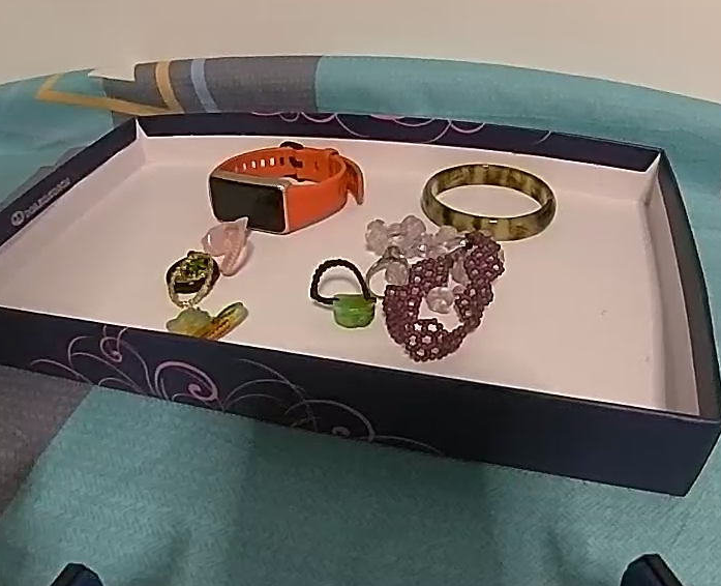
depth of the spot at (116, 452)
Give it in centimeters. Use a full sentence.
The camera sees the spot at (116, 452) at a depth of 18.6 cm.
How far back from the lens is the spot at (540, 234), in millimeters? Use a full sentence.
From the lens, the spot at (540, 234) is about 274 mm away.
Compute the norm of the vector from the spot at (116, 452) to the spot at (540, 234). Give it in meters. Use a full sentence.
The estimated distance from the spot at (540, 234) to the spot at (116, 452) is 0.195 m.
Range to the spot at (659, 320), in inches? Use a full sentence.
The distance between the lens and the spot at (659, 320) is 8.8 in.
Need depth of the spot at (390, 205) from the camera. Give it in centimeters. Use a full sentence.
The spot at (390, 205) is at a depth of 29.9 cm.
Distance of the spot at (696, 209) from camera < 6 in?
No
